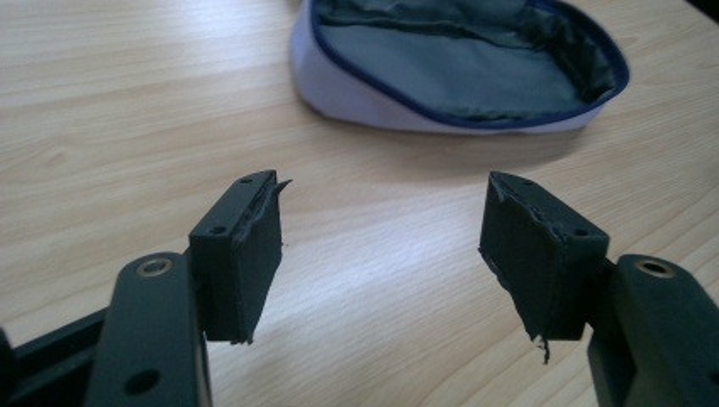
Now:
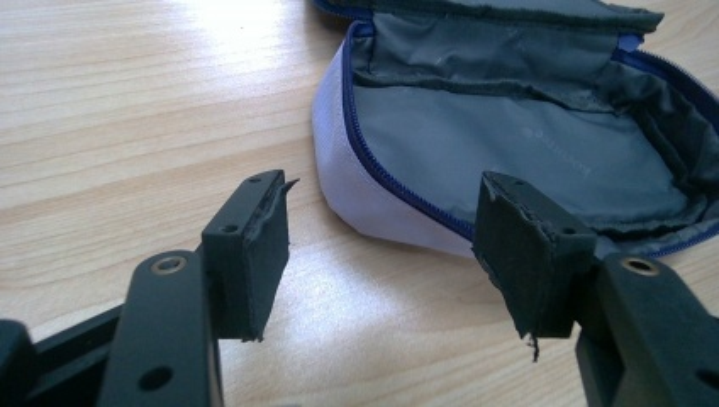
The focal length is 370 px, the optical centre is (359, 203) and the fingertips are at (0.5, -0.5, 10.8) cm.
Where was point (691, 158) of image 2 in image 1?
[587, 75]
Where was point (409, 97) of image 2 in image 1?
[368, 34]
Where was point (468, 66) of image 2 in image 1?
[413, 12]
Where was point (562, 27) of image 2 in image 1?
out of view
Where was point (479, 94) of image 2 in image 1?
[422, 33]
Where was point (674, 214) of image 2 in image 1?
[573, 113]
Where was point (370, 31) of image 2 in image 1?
out of view
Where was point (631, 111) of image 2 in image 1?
[548, 47]
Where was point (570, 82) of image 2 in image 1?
[498, 26]
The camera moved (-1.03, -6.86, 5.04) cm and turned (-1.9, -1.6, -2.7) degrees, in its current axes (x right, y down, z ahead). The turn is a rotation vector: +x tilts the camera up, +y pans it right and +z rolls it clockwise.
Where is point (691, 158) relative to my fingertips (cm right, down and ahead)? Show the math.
In image 1: (587, 75)
Lens distortion: small
Without the rotation = (587, 75) rotated by (1.9, 1.6, 2.7) degrees = (611, 70)
Disparity in y = 70 - 158 = -88 px
Pixels from centre = 70 - 203 = -133 px
Depth = (focal length * move down - pixels from centre * move ahead) / disparity = (370 * (-6.86) - (-133) * 5.04) / (-88) = (-2538.2 - (-670.32)) / (-88) = -1867.88 / (-88) = 21.2 cm
Right of the camera ≈ 19.2 cm
Down from the camera ≈ -2.6 cm
From the fingertips = (right, down, depth) - fingertips = (19.2, -2.6, 21.2) - (0.5, -0.5, 10.8) = (18.7, -2.1, 10.4) cm
Would the fingertips close on that exact spot? no
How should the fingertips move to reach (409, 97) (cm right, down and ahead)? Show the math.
In image 1: (368, 34)
Lens distortion: small
Without the rotation = (368, 34) rotated by (1.9, 1.6, 2.7) degrees = (387, 20)
Disparity in y = 20 - 97 = -77 px
Pixels from centre = 20 - 203 = -183 px
Depth = (focal length * move down - pixels from centre * move ahead) / disparity = (370 * (-6.86) - (-183) * 5.04) / (-77) = (-2538.2 - (-922.32)) / (-77) = -1615.88 / (-77) = 21.0 cm
Right of the camera = (x - centre x) * depth / focal length = (409 - 359) * 21.0 / 370 = 2.8 cm
Down from the camera = (y - centre y) * depth / focal length = (97 - 203) * 21.0 / 370 = -6.0 cm
From the fingertips = (right, down, depth) - fingertips = (2.8, -6.0, 21.0) - (0.5, -0.5, 10.8) = (2.3, -5.5, 10.2) cm
Would the fingertips close on that exact spot? no
